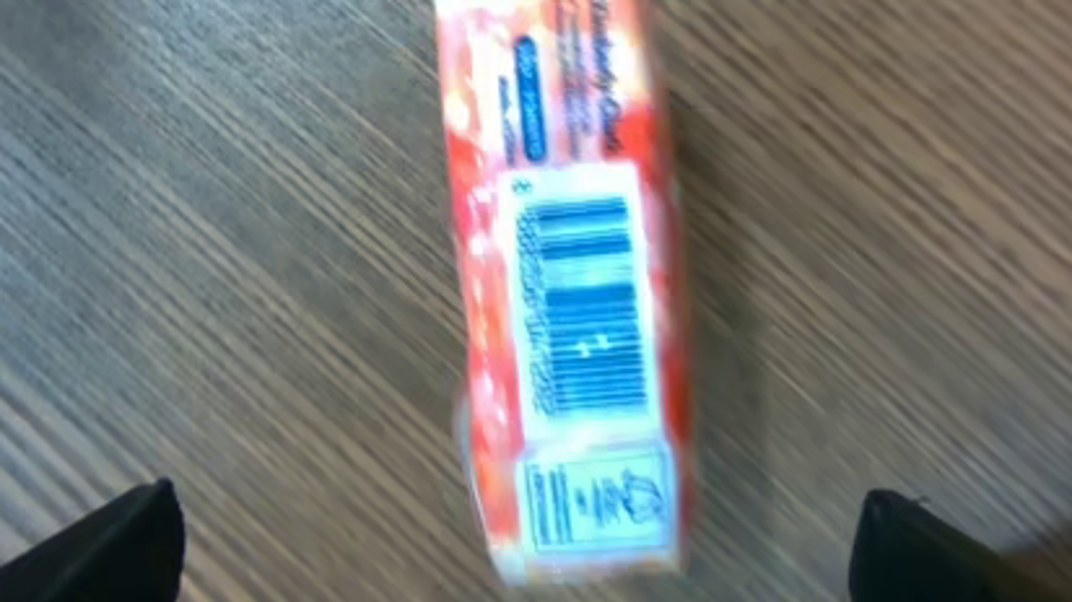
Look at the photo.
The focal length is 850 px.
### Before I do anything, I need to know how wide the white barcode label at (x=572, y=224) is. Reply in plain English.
The width of the white barcode label at (x=572, y=224) is 1.6 centimetres.

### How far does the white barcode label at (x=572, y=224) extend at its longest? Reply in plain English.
Based on the photo, the length of the white barcode label at (x=572, y=224) is estimated at 3.0 centimetres.

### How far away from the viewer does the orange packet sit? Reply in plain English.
The orange packet sits 9.7 centimetres from the camera.

